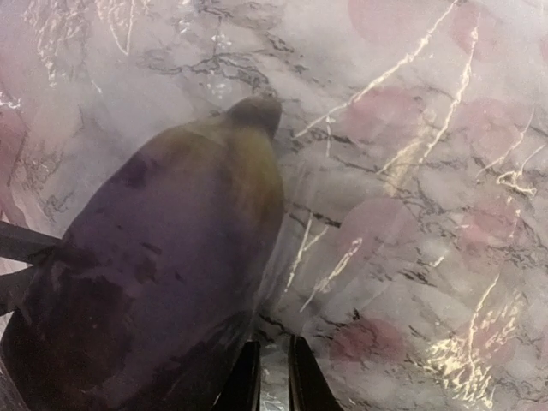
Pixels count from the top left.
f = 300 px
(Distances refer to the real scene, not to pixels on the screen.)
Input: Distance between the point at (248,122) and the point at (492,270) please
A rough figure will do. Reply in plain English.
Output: distance from the point at (248,122) to the point at (492,270) is roughly 4 inches
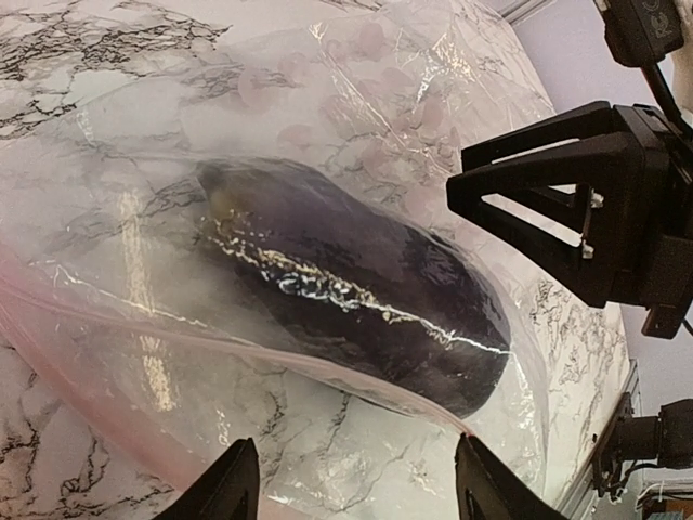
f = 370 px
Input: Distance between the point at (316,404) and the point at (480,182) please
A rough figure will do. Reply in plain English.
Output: distance from the point at (316,404) to the point at (480,182) is roughly 5 inches
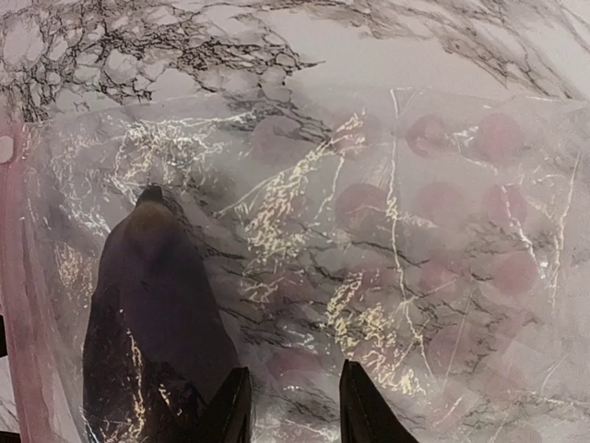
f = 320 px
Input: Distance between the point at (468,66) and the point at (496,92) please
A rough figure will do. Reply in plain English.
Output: distance from the point at (468,66) to the point at (496,92) is roughly 1 inch
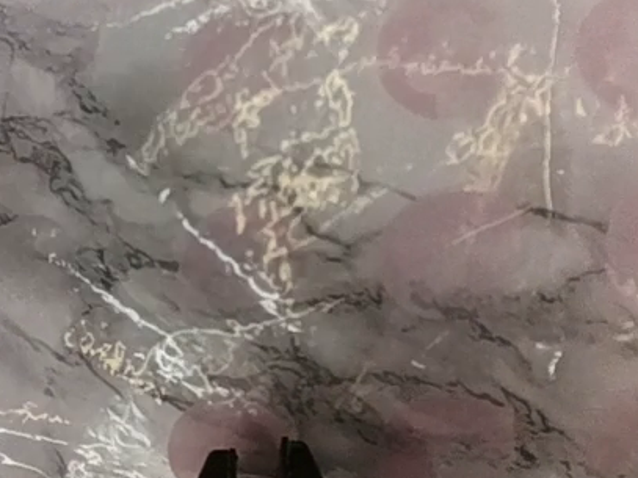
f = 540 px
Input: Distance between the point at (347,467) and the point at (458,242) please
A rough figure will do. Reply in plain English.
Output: distance from the point at (347,467) to the point at (458,242) is roughly 2 inches
